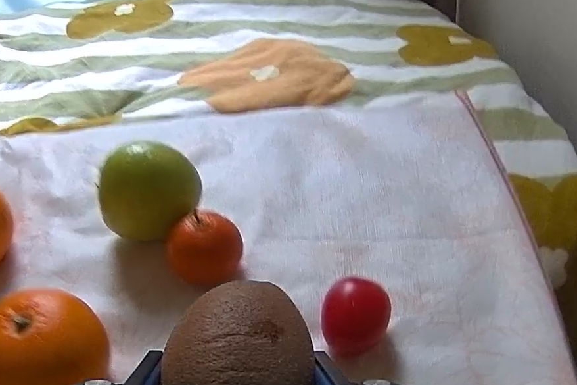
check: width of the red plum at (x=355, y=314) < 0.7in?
No

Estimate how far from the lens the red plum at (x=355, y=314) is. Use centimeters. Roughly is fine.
About 20cm

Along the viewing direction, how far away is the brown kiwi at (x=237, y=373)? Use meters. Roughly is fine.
About 0.11m

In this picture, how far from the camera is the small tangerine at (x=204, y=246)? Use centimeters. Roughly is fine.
About 23cm

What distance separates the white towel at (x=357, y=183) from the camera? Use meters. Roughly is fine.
About 0.29m

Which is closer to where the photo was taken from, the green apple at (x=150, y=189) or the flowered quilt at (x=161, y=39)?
The green apple

